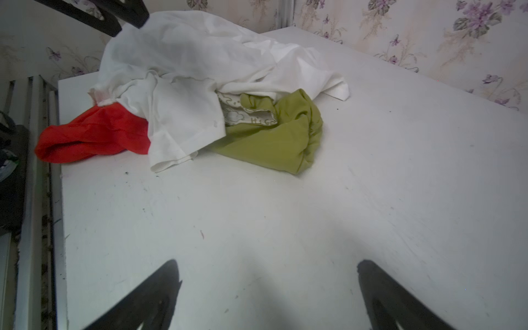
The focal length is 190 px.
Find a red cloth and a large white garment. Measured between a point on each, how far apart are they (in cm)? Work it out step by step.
Red cloth: at (107, 131), depth ≈ 24.8 cm
Large white garment: at (191, 54), depth ≈ 28.8 cm
Gap across the image ≈ 15.3 cm
Depth gap = 28.8 - 24.8 = 4.0 cm
Distance = sqrt(gap across the image^2 + depth gap^2) = sqrt(15.3^2 + 4.0^2) = 15.8 cm
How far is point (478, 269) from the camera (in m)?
0.179
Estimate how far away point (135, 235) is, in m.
0.196
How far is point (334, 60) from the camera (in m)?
0.496
